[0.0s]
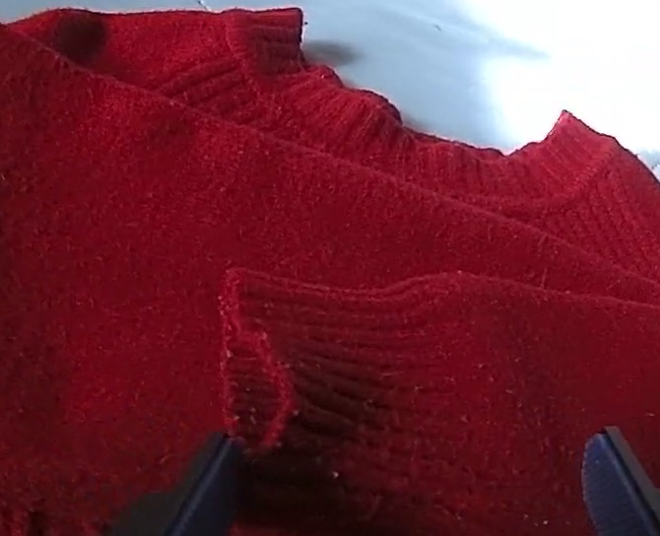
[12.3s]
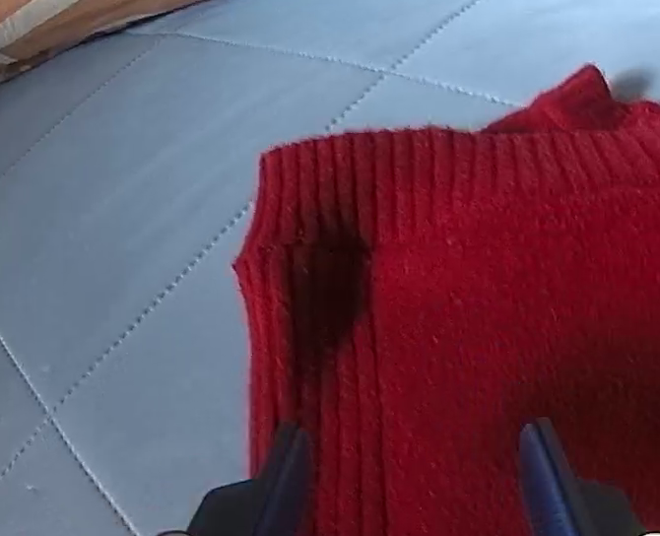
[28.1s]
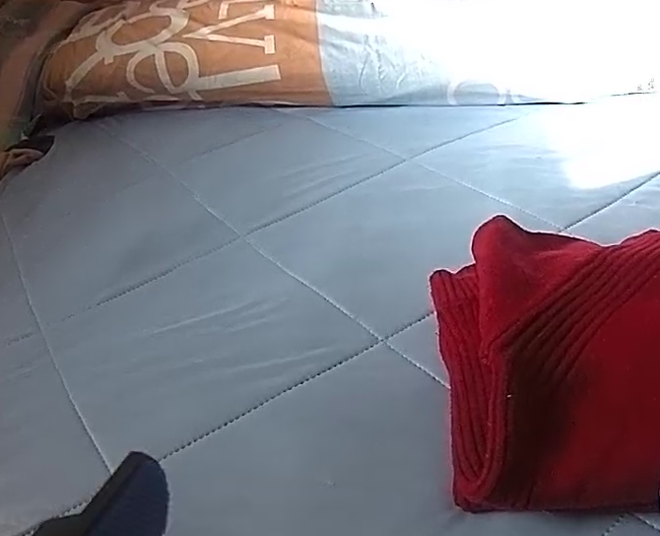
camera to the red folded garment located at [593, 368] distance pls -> 0.378 m
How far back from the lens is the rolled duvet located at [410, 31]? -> 0.892 m
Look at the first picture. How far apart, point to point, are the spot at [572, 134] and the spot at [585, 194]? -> 0.031 m
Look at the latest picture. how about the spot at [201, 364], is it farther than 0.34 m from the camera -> Yep
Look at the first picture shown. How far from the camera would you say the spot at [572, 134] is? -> 0.258 m
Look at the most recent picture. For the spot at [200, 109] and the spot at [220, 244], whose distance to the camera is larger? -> The spot at [200, 109]
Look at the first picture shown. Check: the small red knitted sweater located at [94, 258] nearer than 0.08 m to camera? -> Nope
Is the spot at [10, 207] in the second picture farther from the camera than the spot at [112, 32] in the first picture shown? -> Yep
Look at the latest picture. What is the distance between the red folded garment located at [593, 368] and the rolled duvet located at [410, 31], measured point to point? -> 0.677 m
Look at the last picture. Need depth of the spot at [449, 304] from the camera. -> 0.455 m
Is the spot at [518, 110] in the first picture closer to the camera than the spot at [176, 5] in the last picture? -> Yep
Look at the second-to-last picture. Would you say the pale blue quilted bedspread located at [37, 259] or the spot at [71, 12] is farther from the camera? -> The spot at [71, 12]
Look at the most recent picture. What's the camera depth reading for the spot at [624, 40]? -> 0.830 m
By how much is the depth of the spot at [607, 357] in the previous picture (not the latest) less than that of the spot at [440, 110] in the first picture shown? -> 0.116 m
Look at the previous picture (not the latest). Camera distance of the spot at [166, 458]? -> 0.215 m
